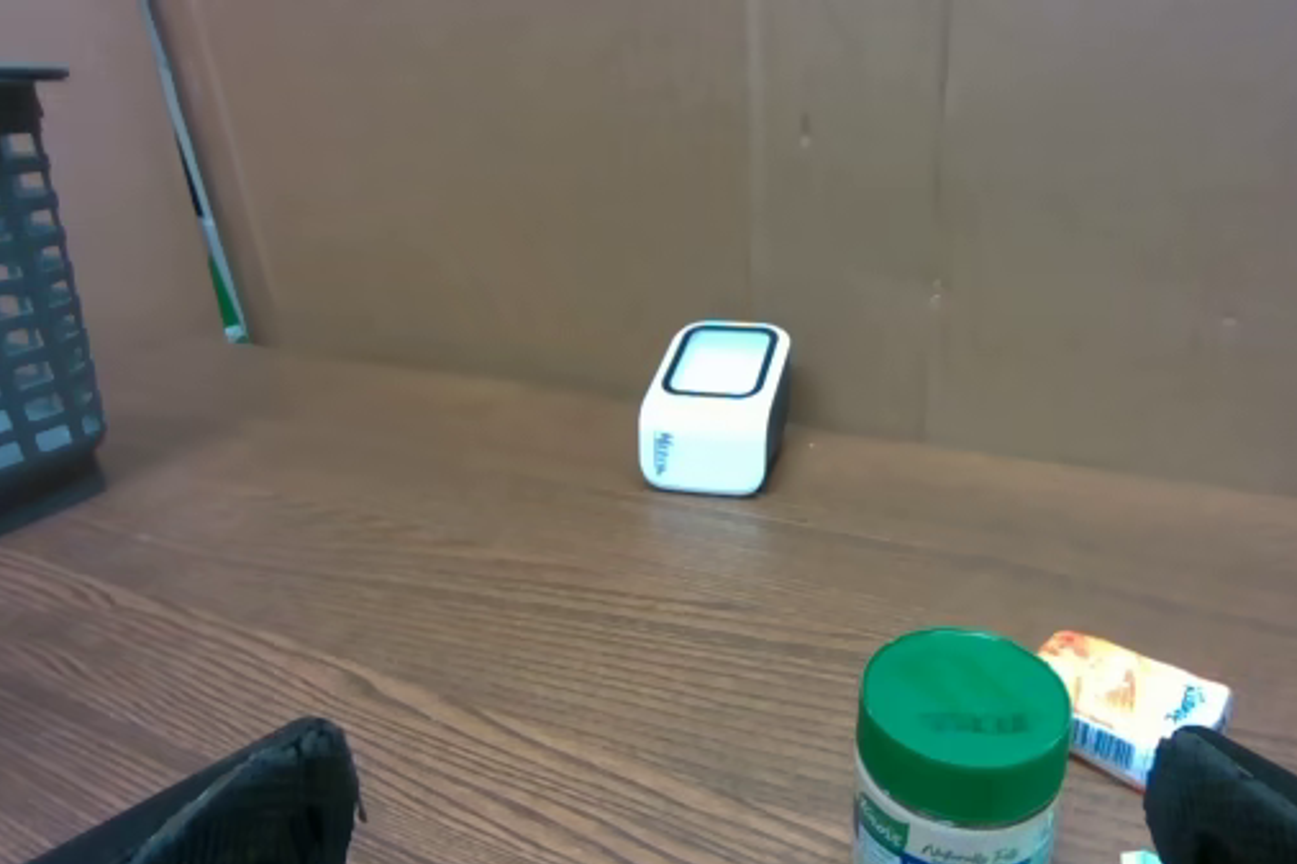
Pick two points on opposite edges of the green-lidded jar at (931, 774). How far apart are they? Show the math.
Actual size ≈ 6.1 cm
Edges: (858, 772), (1063, 778)
Size in the image = sqrt((1063 - 858)^2 + (778 - 772)^2) = 205 px
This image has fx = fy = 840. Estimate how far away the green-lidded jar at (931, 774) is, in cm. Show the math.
Depth = focal length * actual size / size in the image = 840 * 6.1 / 205 = 25.0 cm
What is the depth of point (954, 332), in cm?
60.2
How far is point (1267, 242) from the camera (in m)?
0.499
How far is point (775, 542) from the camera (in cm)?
51.0
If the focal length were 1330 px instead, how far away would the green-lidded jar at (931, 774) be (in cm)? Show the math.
Depth = focal length * actual size / size in the image = 1330 * 6.1 / 205 = 39.6 cm
